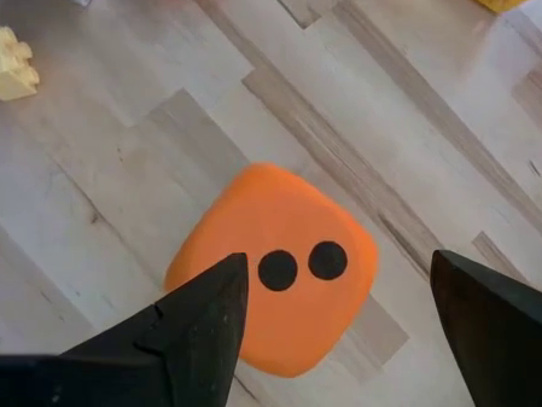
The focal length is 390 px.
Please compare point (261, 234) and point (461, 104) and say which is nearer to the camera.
point (261, 234)

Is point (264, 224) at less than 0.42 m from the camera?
yes

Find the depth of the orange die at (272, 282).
0.169 m

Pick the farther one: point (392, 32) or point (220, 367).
point (392, 32)

